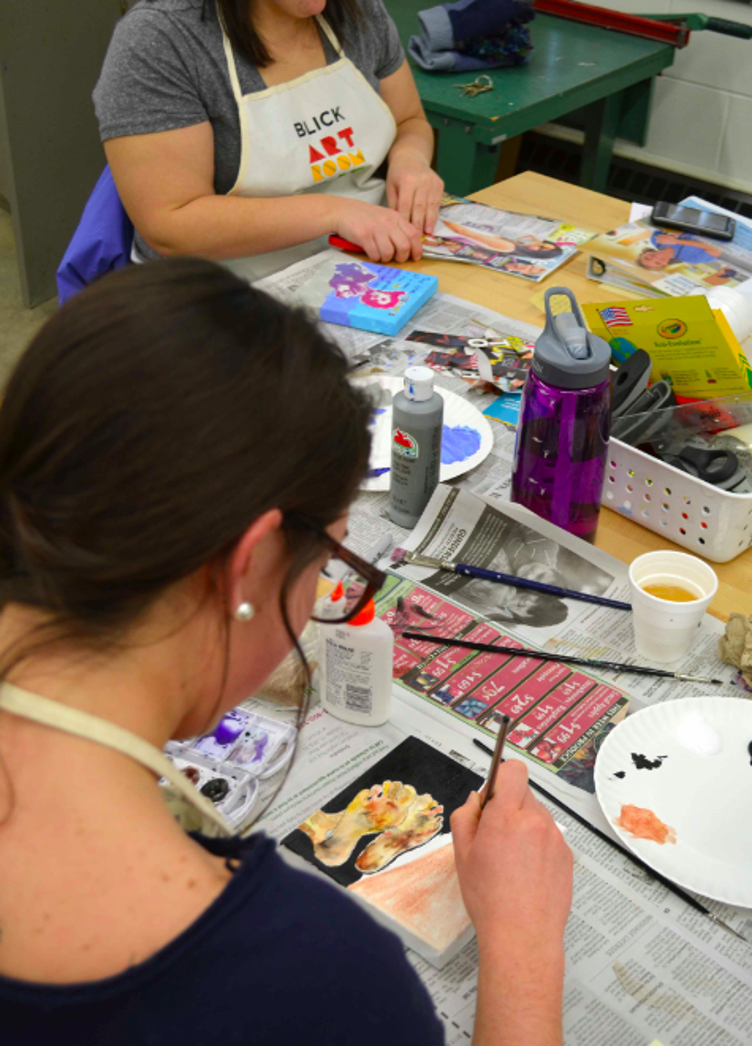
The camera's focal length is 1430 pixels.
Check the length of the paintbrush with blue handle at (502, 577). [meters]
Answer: 0.22 meters.
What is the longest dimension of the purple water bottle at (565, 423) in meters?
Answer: 0.21 meters.
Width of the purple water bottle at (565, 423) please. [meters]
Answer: 0.08 meters.
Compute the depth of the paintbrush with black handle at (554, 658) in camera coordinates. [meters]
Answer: 1.20 meters.
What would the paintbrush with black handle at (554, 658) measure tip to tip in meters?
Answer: 0.27 meters.
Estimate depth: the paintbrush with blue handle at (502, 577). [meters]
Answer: 1.27 meters.
